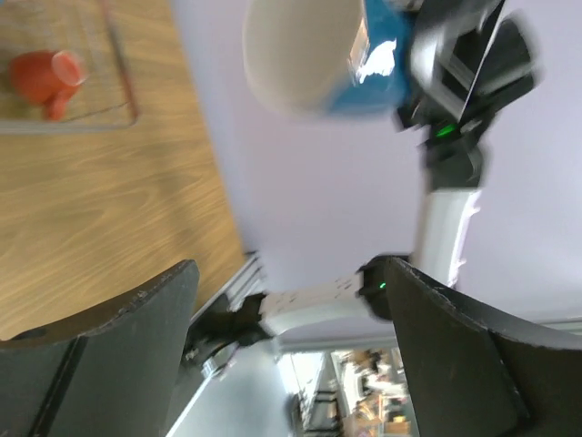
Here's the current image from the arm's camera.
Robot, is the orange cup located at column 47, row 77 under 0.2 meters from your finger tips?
no
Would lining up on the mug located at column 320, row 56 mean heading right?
yes
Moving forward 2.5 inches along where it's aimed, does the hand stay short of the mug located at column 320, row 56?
yes
